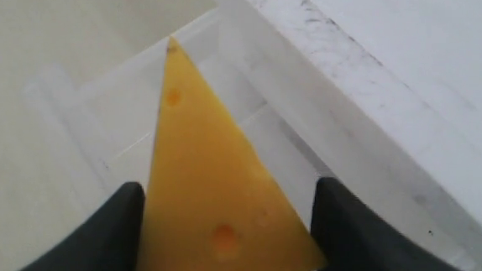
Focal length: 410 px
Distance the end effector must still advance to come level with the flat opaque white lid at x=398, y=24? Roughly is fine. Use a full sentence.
Along the tool axis, the flat opaque white lid at x=398, y=24 sits beyond the tool tip by 5 centimeters.
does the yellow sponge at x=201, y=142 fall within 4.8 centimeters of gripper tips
Yes
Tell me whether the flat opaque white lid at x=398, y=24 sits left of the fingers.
No
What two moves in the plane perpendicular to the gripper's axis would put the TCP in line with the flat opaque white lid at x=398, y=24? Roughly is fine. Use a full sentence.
In the gripper frame, pointing the fingers straight at the flat opaque white lid at x=398, y=24 calls for a shift of 6 centimeters right and 4 centimeters up.
